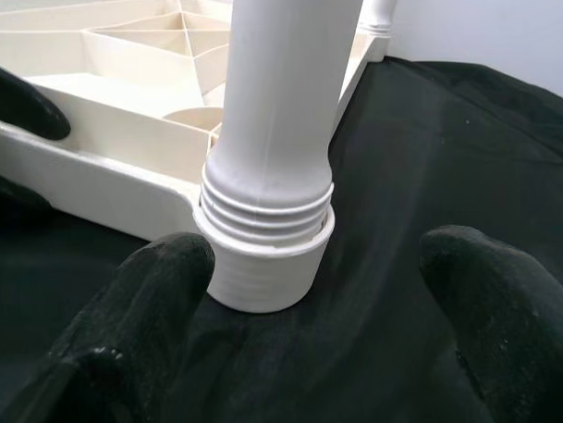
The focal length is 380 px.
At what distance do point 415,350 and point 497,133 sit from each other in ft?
0.936

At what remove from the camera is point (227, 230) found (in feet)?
0.426

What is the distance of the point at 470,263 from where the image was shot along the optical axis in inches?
3.09

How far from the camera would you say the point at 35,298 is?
0.147m

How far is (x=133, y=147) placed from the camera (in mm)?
177

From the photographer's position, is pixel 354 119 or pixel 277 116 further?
pixel 354 119

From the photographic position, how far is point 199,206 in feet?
0.469

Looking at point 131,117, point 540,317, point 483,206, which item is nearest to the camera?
point 540,317

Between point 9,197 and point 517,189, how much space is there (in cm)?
30.9

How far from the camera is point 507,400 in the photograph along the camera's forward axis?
66 mm

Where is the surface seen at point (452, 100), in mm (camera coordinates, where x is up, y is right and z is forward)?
(124, 192, 413)

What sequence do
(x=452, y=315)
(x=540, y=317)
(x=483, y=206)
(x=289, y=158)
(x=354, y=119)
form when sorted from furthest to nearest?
(x=354, y=119) > (x=483, y=206) > (x=289, y=158) > (x=452, y=315) > (x=540, y=317)

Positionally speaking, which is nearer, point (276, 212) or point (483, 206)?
point (276, 212)

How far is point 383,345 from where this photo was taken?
0.149 meters

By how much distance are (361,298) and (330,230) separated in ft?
0.133

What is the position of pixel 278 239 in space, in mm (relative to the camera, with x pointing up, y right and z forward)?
(-10, -1, 132)

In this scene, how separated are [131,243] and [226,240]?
0.070 meters

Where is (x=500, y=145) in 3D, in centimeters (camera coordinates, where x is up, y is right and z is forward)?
(5.9, 19.6, 32.9)

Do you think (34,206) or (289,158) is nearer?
(289,158)

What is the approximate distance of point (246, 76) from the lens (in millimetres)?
108

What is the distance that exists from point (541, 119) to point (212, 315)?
1.378 ft

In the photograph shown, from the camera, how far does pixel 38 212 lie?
0.180 metres

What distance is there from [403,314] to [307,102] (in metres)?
0.103
